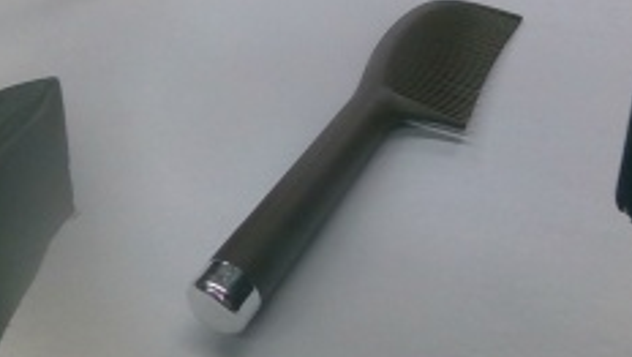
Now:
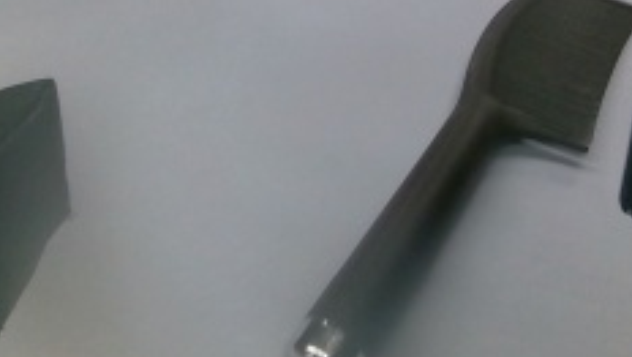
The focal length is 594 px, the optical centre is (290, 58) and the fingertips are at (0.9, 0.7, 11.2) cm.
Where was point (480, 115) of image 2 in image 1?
[373, 101]
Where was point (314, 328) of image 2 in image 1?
[215, 268]
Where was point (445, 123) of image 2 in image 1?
[342, 108]
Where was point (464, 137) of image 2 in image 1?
[357, 118]
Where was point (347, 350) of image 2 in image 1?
[243, 283]
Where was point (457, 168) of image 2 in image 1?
[350, 143]
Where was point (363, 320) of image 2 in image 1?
[259, 262]
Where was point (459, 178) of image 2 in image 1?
[352, 152]
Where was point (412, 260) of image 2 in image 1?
[307, 217]
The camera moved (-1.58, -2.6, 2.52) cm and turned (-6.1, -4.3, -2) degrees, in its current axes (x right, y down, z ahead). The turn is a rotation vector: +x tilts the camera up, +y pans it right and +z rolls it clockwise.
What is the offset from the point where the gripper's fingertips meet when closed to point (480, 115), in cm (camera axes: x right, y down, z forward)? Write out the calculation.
In image 1: (373, 101)
Lens distortion: small
Without the rotation = (373, 101) rotated by (6.1, 4.3, 2) degrees = (418, 41)
Disparity in y = 41 - 115 = -74 px
Pixels from centre = 41 - 58 = -17 px
Depth = (focal length · move down - pixels from centre · move ahead) / disparity = (594 · (-2.6) - (-17) · 2.52) / (-74) = (-1544.4 - (-42.84)) / (-74) = -1501.56 / (-74) = 20.3 cm
Right of the camera = (x - centre x) · depth / focal length = (480 - 290) · 20.3 / 594 = 6.5 cm
Down from the camera = (y - centre y) · depth / focal length = (115 - 58) · 20.3 / 594 = 1.9 cm
Offset = (right, down, depth) - fingertips = (6.5, 1.9, 20.3) - (0.9, 0.7, 11.2) = (5.6, 1.2, 9.1) cm
Would closing now pinch that exact spot? no
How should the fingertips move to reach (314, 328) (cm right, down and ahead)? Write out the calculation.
In image 1: (215, 268)
Lens distortion: small
Without the rotation = (215, 268) rotated by (6.1, 4.3, 2) degrees = (256, 196)
Disparity in y = 196 - 328 = -132 px
Pixels from centre = 196 - 58 = 138 px
Depth = (focal length · move down - pixels from centre · move ahead) / disparity = (594 · (-2.6) - 138 · 2.52) / (-132) = (-1544.4 - 347.76) / (-132) = -1892.16 / (-132) = 14.3 cm
Right of the camera = (x - centre x) · depth / focal length = (314 - 290) · 14.3 / 594 = 0.6 cm
Down from the camera = (y - centre y) · depth / focal length = (328 - 58) · 14.3 / 594 = 6.5 cm
Offset = (right, down, depth) - fingertips = (0.6, 6.5, 14.3) - (0.9, 0.7, 11.2) = (-0.3, 5.8, 3.1) cm
Would closing now pinch that exact spot? no
